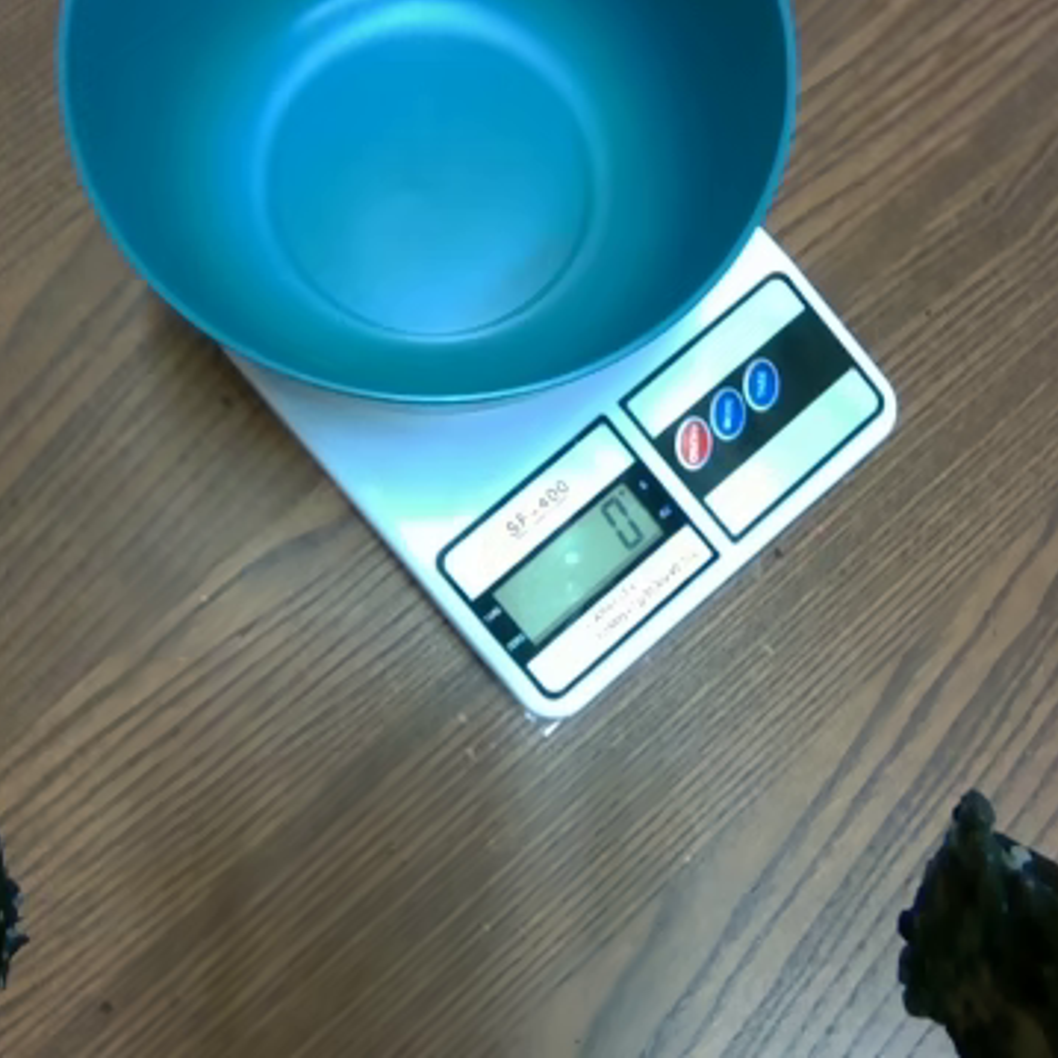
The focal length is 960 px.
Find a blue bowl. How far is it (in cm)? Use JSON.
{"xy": [428, 187], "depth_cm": 27.6}
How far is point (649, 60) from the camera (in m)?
0.264
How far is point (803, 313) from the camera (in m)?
0.296
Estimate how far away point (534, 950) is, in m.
0.284
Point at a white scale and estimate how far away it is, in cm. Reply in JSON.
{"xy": [573, 502], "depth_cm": 28.4}
